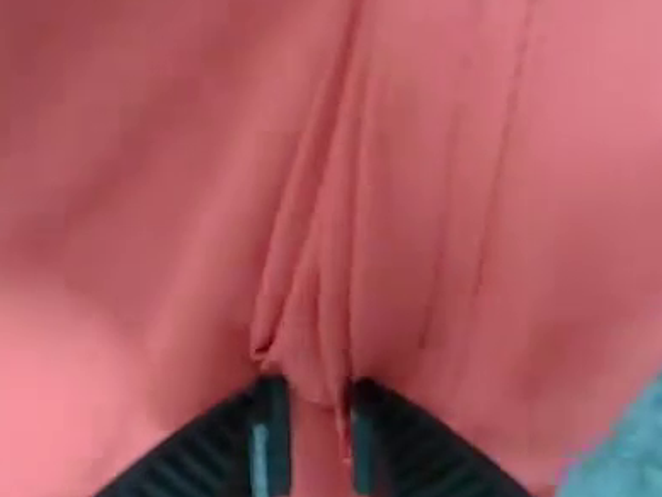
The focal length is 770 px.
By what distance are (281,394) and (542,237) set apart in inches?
1.93

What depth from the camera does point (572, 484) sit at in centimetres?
13.2

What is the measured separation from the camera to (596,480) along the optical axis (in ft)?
0.441

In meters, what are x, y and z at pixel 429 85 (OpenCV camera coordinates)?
(0.015, -0.025, 0.118)

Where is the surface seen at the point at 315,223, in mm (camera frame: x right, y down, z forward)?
(-3, -4, 125)

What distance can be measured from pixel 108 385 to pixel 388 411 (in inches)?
2.25

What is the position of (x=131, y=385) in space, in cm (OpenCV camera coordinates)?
(-3.7, 2.6, 14.3)

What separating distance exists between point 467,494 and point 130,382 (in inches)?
2.81

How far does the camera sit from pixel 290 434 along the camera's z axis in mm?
125

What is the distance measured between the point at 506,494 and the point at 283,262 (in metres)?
0.053

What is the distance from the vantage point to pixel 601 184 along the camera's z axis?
11.8 centimetres

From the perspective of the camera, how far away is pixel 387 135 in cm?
12.0

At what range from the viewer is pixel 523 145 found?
4.67 inches

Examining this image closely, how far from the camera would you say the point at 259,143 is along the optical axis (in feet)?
0.414

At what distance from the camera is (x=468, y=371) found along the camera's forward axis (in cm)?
13.1

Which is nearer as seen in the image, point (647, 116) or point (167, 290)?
point (647, 116)

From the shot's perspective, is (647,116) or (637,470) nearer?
(647,116)

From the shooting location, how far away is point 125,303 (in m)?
0.139

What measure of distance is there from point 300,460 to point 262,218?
0.043m
